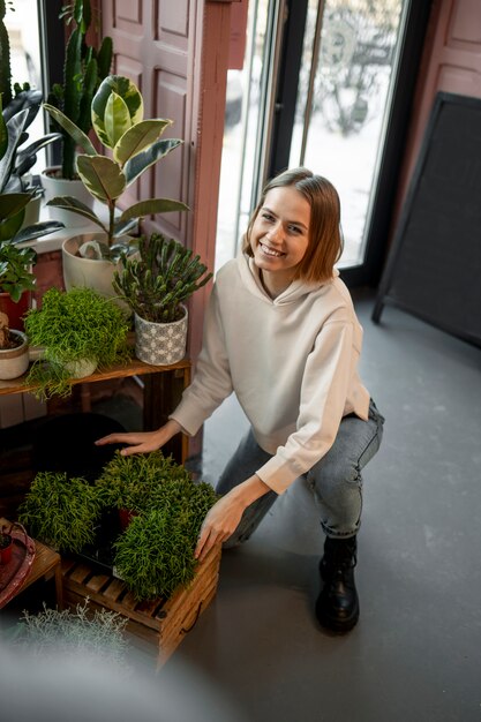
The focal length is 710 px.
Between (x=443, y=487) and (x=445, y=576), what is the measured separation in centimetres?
41

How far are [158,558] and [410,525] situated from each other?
98 centimetres

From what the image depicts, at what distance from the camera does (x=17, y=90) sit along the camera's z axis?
187cm

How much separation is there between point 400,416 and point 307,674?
124cm

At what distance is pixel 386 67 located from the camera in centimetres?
322

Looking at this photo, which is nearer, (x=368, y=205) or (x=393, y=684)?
(x=393, y=684)

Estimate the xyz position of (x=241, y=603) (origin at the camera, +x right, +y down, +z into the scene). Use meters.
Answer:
(0.00, 0.64, 1.87)

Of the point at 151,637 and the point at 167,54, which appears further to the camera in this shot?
the point at 167,54

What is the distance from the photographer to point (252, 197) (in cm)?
305

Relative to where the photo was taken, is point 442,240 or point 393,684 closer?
point 393,684

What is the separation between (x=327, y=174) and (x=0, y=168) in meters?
2.03

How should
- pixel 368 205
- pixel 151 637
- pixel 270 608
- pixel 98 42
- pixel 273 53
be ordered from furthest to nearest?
1. pixel 368 205
2. pixel 273 53
3. pixel 98 42
4. pixel 270 608
5. pixel 151 637

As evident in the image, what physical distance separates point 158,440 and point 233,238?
170 centimetres

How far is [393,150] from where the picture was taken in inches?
135

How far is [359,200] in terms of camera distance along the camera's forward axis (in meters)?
3.56

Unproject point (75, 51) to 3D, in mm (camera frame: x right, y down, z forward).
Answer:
(-442, -830, 1896)

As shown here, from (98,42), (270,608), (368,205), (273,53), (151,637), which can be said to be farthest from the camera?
(368,205)

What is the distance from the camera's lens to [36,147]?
1.77 meters

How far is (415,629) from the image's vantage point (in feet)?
6.07

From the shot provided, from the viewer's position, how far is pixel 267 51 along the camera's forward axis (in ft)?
9.06

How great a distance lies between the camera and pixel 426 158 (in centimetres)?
307

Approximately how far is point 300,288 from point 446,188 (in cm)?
167

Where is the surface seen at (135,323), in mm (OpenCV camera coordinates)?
(-262, -94, 1766)
